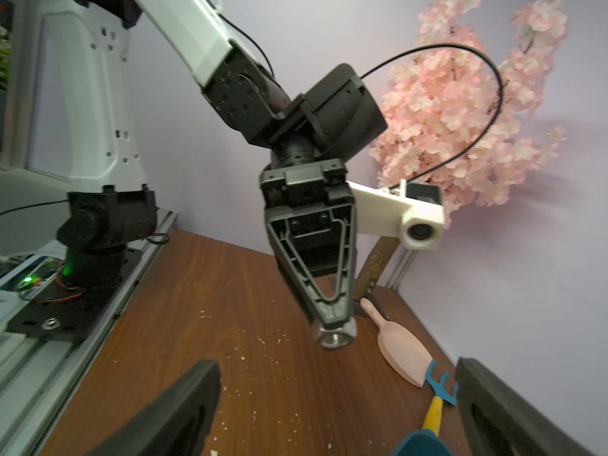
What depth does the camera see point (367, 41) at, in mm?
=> 624
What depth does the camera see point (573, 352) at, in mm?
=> 439
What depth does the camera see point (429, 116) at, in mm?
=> 486
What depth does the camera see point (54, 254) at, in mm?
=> 469
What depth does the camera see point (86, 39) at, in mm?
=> 315
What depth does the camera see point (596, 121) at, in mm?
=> 483
